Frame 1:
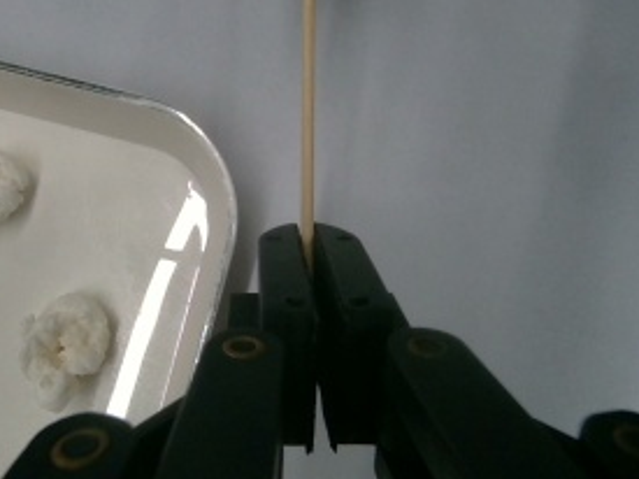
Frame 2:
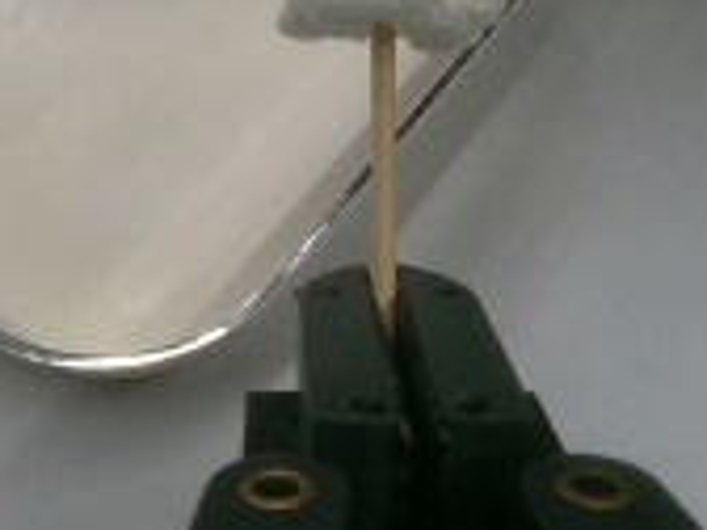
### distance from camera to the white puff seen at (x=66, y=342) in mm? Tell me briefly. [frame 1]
It's 118 mm away.

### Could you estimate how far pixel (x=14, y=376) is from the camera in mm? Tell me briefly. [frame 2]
Depth: 143 mm.

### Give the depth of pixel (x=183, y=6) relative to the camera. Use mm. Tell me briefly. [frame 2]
The camera is 192 mm from pixel (x=183, y=6).

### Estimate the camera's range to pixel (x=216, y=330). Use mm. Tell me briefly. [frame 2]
It's roughly 131 mm from the lens.

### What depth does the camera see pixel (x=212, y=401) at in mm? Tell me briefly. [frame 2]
Estimated at 145 mm.

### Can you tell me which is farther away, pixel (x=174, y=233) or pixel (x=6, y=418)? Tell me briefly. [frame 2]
Pixel (x=174, y=233) is deeper.

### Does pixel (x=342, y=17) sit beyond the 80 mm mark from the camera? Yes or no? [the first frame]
Yes

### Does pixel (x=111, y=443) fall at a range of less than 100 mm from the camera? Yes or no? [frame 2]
No

